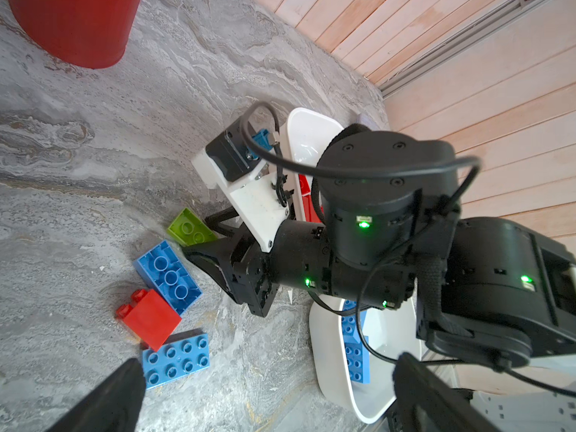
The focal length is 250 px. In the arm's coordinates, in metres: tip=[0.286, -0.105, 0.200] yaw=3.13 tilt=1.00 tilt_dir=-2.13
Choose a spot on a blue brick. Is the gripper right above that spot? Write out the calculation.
Blue brick: pixel (180, 357)
Where the gripper would land: (143, 344)
Error right in the image ≈ 0.042 m
Error up in the image ≈ -0.015 m
Image right, in the arm's axes = (cos(yaw), sin(yaw)) = (cos(3.13), sin(3.13)) = (-1.000, 0.012)
Image up, in the arm's axes = (-sin(yaw), cos(yaw)) = (-0.012, -1.000)
Move = error right × image right + error up × image up = 0.042 × (-1.000, 0.012) + (-0.015) × (-0.012, -1.000) = (-0.042, 0.016) m
Target = tip + move = (0.286, -0.105) + (-0.042, 0.016) = (0.244, -0.089) m
Length of the move = √((-0.042)² + 0.016²) = 0.045 m
Lined up (within 0.02 m)? 0.045 ≥ 0.02, so no
